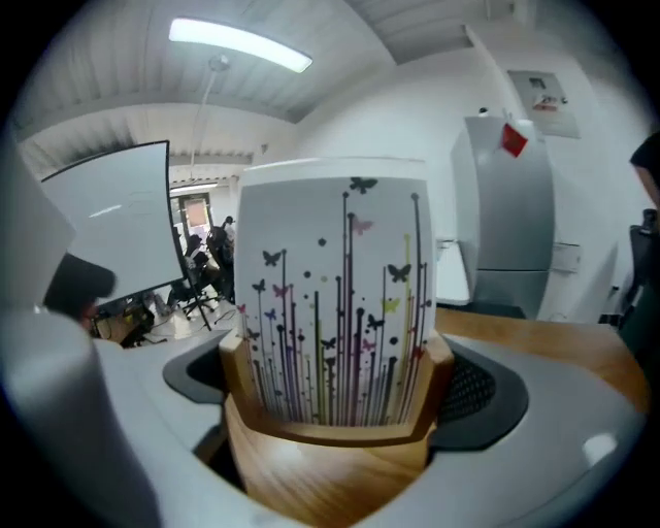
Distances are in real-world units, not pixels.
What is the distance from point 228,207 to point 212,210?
0.417 m

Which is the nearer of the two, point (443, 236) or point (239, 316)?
point (239, 316)

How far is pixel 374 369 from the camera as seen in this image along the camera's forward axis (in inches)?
2.84

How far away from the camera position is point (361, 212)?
71 mm

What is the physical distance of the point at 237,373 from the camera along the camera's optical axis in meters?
0.067

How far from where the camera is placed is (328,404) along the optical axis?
0.075 meters

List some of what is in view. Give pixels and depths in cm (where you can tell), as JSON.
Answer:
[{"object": "small wooden block", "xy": [328, 465]}, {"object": "upright white card", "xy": [335, 300], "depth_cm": 7.2}]

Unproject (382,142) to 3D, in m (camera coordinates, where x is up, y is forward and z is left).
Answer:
(1.172, 1.277, -0.498)

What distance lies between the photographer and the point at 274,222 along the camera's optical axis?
7.5 centimetres

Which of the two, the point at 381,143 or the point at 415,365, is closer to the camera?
the point at 415,365

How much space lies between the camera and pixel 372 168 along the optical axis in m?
0.072

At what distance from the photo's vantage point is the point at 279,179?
0.242 feet

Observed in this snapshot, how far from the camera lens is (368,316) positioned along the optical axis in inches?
2.80

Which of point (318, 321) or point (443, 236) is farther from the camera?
point (443, 236)

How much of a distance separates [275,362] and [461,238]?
1380 mm

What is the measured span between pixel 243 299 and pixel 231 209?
4639 millimetres

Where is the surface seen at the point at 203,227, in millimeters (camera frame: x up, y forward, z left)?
(879, 3286, 3268)

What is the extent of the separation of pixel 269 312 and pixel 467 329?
17.17 inches
